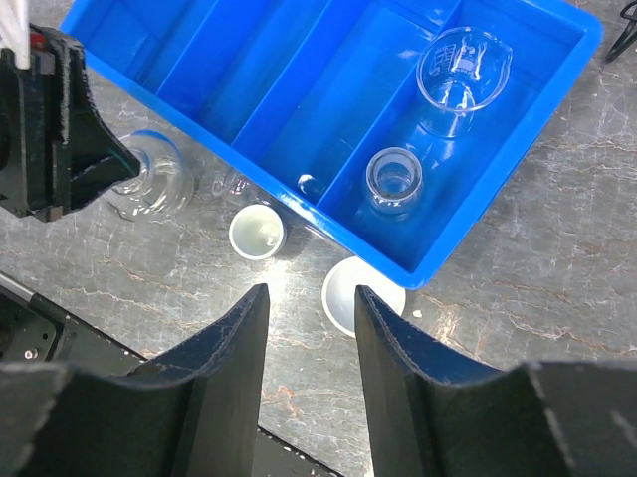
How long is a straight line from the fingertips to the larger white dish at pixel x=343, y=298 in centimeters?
17.1 cm

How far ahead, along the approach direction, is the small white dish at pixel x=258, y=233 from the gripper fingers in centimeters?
14.0 cm

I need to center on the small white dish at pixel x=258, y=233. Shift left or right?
Left

